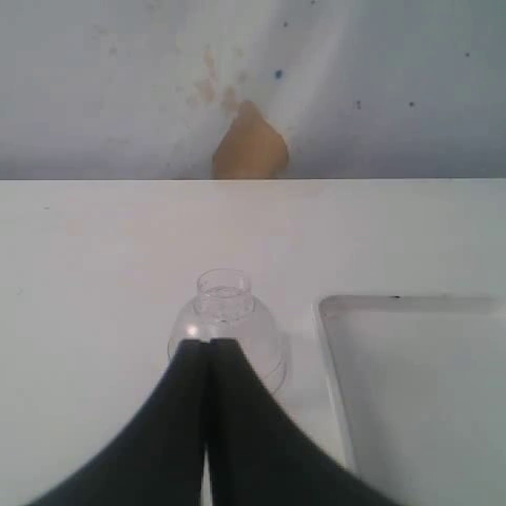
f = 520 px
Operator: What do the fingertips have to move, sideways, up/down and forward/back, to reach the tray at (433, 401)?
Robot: Move 161 millimeters to the right, 167 millimeters down and 198 millimeters forward.
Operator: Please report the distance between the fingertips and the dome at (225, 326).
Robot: Something like 247 millimeters.
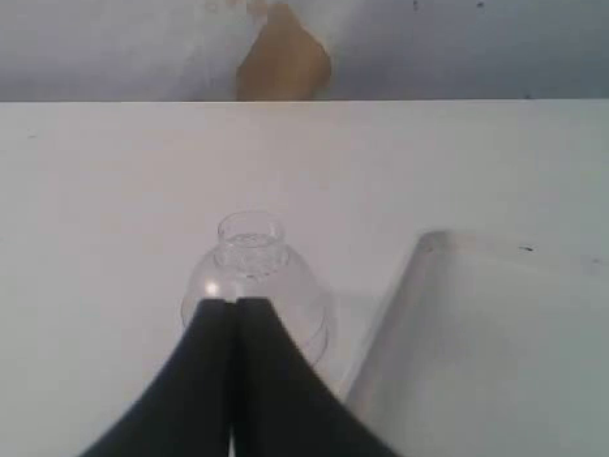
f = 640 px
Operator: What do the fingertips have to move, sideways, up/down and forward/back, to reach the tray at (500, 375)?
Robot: Move 154 millimeters to the right, 168 millimeters down and 198 millimeters forward.
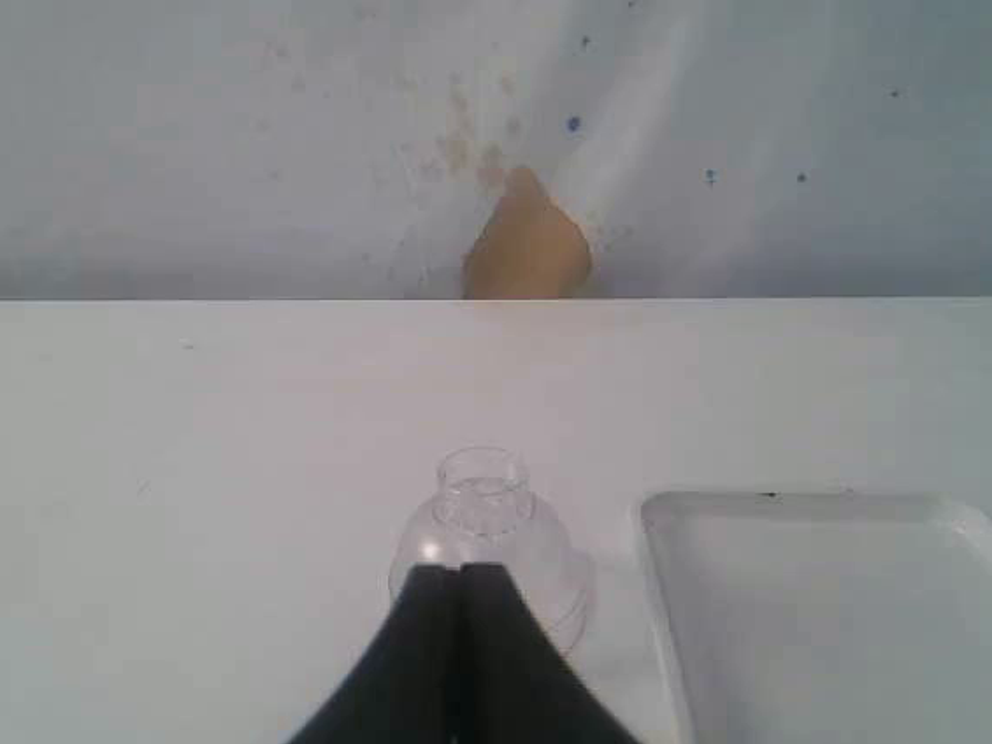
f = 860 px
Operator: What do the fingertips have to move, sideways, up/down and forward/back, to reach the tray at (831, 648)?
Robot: Move 164 millimeters to the right, 166 millimeters down and 209 millimeters forward.
